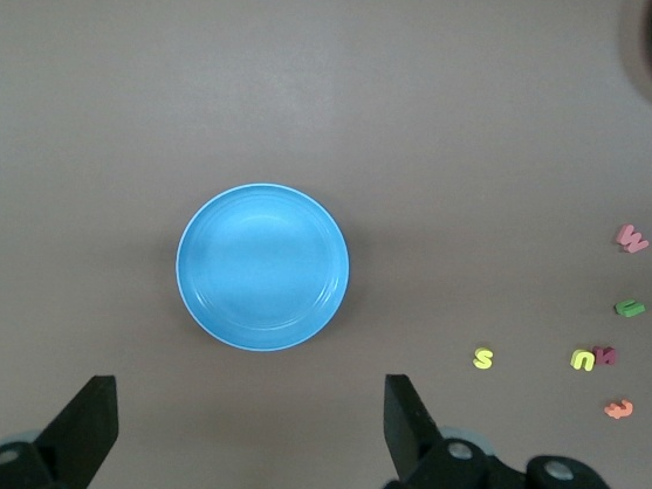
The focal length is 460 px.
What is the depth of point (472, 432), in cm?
57.6
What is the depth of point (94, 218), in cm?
53.3
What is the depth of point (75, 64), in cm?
51.1
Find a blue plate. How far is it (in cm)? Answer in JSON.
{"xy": [262, 266], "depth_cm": 53.8}
